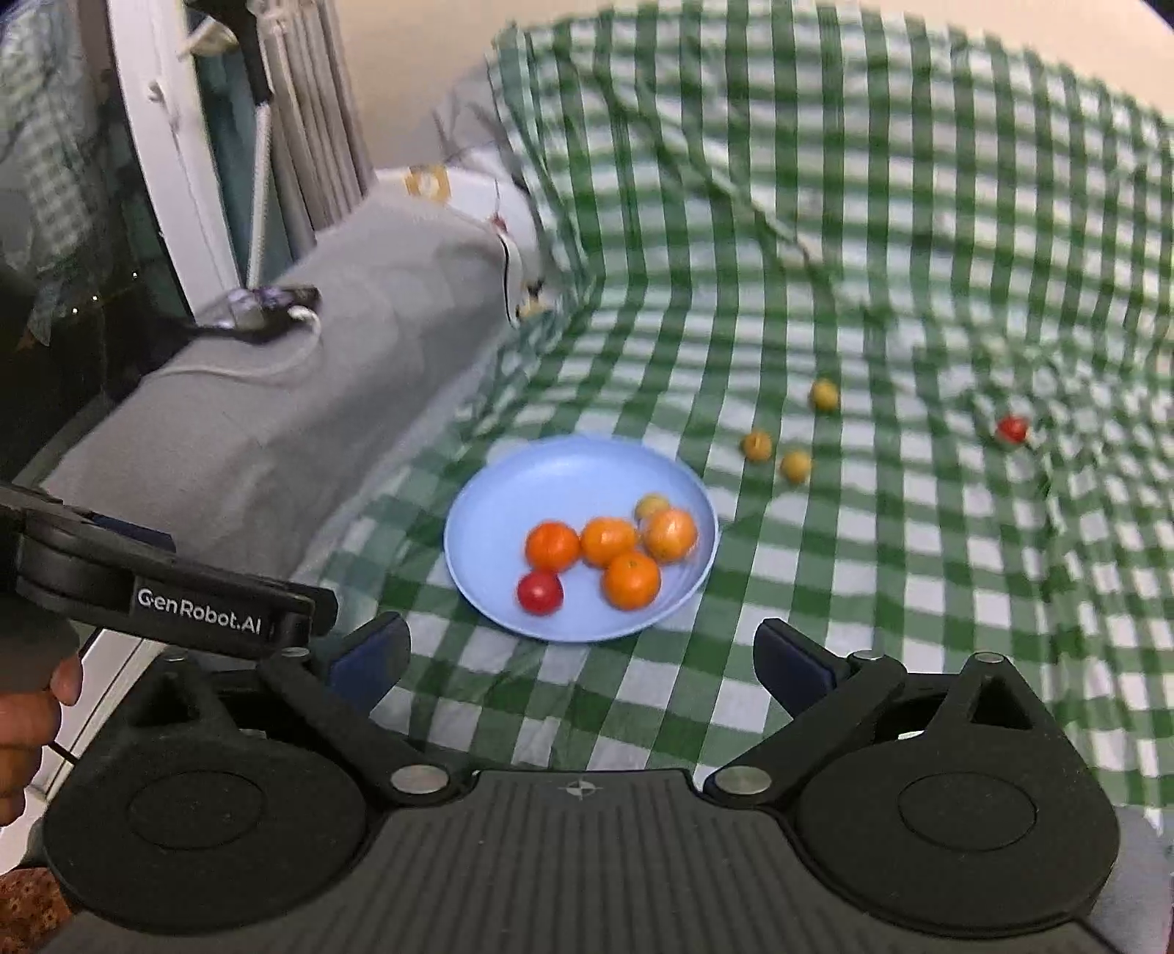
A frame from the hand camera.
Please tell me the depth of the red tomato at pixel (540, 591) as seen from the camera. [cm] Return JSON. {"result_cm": 35.8}
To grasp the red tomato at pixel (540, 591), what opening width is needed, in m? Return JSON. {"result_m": 0.031}
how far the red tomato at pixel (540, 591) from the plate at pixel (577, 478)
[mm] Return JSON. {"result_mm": 123}
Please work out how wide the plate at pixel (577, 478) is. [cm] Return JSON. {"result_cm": 19.6}
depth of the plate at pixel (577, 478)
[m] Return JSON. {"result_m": 0.452}
